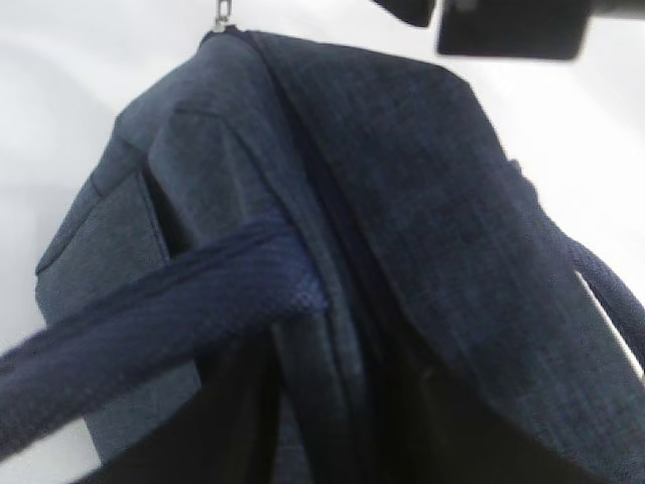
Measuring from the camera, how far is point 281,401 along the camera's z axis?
0.10 meters

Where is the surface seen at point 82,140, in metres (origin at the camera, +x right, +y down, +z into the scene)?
(-0.123, -0.043, 0.256)

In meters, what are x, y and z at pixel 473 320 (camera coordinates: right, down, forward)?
(0.031, 0.019, 0.102)

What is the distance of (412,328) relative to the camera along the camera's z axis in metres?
0.10

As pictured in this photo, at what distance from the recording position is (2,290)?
224mm

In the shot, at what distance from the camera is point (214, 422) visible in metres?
0.07

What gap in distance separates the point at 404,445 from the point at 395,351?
1.7 centimetres

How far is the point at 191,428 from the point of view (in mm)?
74

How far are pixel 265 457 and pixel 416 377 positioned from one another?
0.03m

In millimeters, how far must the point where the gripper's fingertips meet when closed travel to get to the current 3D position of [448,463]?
57

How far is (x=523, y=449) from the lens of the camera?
6.8 centimetres

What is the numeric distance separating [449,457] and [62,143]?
248 mm

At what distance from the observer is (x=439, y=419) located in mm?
76

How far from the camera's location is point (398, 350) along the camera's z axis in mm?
99

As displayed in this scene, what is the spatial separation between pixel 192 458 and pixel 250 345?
0.112 feet

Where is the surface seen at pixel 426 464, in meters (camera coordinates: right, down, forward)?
(0.016, 0.036, 0.076)

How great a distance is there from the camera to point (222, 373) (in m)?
0.09

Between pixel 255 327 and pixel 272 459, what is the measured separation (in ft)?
0.10

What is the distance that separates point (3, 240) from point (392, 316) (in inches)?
8.01
